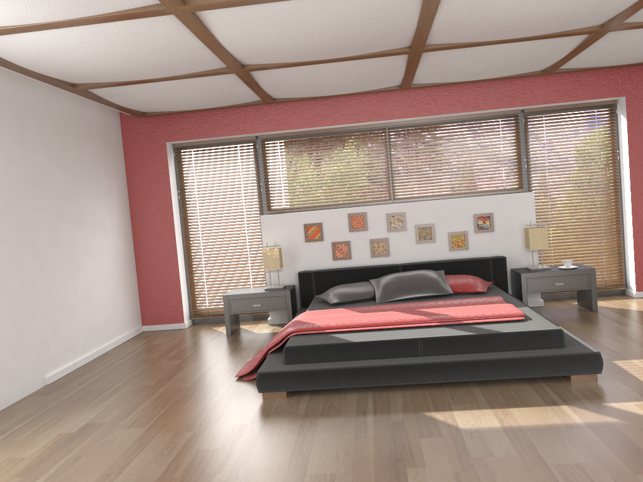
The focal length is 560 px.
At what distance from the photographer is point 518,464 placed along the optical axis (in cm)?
251

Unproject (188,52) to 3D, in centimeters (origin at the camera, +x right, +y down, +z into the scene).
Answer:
(-90, -128, 377)

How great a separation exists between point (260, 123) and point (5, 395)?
356 centimetres

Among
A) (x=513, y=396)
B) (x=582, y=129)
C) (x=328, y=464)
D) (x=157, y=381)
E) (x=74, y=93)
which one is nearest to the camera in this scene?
(x=328, y=464)

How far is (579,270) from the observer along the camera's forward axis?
5371mm

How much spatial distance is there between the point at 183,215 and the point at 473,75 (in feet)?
11.5

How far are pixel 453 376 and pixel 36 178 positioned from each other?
361 centimetres

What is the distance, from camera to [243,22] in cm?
331

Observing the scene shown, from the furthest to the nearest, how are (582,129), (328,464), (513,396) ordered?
(582,129) > (513,396) > (328,464)

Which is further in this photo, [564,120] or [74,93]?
[564,120]

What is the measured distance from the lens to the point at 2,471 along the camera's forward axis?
2.91 m

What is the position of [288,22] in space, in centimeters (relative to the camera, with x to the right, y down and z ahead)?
(-20, -130, 331)

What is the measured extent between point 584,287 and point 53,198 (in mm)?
4955

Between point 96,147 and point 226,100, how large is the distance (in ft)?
4.69

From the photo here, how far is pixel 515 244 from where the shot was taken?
584cm

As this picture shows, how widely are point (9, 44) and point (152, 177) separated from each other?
9.59 ft

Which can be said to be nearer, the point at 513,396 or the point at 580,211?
the point at 513,396

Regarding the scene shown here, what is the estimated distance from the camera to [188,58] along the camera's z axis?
3893 millimetres

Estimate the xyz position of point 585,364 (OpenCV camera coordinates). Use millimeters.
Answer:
(1636, 769, 3451)

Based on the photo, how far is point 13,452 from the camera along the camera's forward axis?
124 inches

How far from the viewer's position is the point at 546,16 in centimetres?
356

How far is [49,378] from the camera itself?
14.7 feet

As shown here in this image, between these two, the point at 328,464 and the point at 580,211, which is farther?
the point at 580,211
